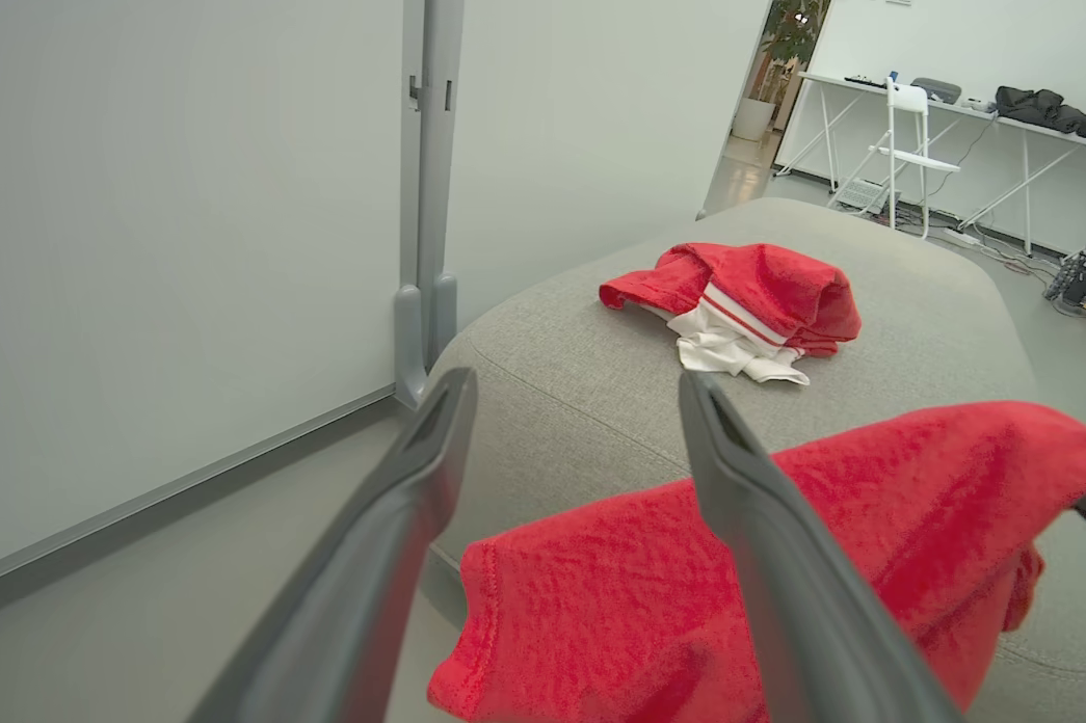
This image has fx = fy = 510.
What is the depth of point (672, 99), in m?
1.039
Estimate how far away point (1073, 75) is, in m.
2.647
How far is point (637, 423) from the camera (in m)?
0.372
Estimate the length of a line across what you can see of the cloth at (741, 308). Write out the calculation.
Real size ≈ 22.0 cm
Edge pixels: (602, 285), (858, 328)
Size in pixels = sqrt((858 - 602)^2 + (328 - 285)^2) = 260 px
